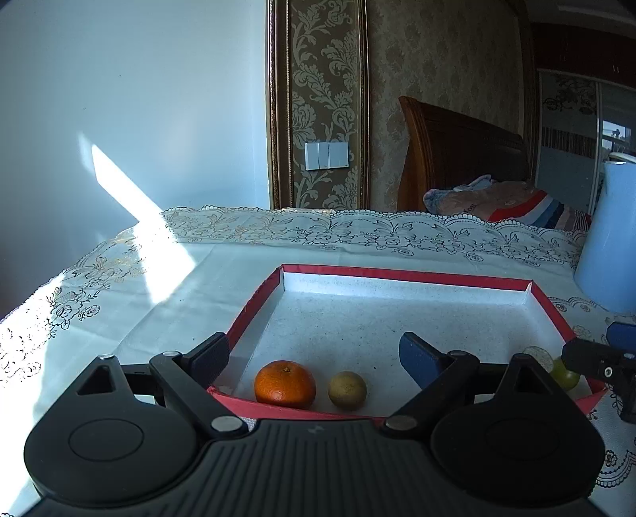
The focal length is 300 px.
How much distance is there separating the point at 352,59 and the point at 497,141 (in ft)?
4.46

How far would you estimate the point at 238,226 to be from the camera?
570 millimetres

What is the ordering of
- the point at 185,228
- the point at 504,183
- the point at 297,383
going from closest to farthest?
1. the point at 297,383
2. the point at 185,228
3. the point at 504,183

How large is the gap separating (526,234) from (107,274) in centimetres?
81.2

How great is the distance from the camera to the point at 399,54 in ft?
3.36

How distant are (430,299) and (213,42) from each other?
876 mm

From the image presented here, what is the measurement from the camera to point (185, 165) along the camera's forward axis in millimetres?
774

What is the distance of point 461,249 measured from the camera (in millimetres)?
470

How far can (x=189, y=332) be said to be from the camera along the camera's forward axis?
0.28m

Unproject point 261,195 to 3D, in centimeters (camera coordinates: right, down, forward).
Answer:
(-16.6, -21.7, 90.4)

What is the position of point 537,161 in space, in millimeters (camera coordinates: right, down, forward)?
(2581, -1191, 2569)

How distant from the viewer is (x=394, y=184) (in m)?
1.26

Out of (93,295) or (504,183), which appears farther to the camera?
(504,183)

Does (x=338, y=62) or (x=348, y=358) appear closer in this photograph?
(x=348, y=358)

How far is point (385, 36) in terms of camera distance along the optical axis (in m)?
0.95

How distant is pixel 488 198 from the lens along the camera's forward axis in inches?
45.27

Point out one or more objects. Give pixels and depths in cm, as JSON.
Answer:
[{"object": "red-rimmed white tray", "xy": [405, 274], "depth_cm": 32.5}, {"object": "orange mandarin", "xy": [286, 384], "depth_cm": 18.5}, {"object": "small tan round fruit", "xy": [348, 390], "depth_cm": 19.1}]

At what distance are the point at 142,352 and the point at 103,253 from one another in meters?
0.34
